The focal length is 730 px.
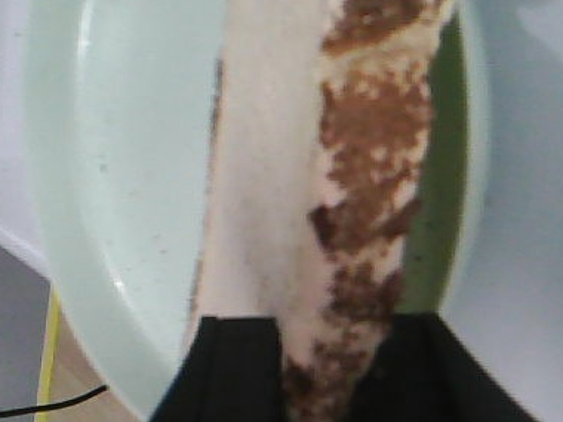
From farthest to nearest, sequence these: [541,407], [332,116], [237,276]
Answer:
[541,407] > [237,276] > [332,116]

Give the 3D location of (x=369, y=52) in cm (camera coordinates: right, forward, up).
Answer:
(1.0, 7.9, 1.7)

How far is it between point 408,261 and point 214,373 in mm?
80

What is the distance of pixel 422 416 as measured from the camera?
88 millimetres

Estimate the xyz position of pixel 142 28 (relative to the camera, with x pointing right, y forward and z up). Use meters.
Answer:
(-0.045, 0.239, 0.060)

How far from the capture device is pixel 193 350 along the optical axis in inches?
3.88

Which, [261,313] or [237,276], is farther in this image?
[237,276]

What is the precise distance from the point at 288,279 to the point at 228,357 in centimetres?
1.3

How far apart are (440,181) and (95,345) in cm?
14.4

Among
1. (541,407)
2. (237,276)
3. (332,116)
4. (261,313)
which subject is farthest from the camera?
(541,407)

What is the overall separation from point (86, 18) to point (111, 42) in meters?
0.01

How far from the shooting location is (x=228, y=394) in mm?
89

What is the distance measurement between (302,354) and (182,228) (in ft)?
0.48

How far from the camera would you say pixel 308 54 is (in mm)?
84

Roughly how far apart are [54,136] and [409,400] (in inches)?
8.27

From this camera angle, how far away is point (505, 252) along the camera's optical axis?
0.519 ft

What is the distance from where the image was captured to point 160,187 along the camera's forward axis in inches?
9.43

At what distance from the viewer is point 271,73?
0.350 feet

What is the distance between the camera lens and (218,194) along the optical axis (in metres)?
0.16

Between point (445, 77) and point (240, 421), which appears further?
point (445, 77)

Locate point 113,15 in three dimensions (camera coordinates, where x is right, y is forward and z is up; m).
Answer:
(-0.058, 0.251, 0.067)

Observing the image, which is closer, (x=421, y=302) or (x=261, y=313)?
(x=261, y=313)

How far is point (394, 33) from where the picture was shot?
7.8cm
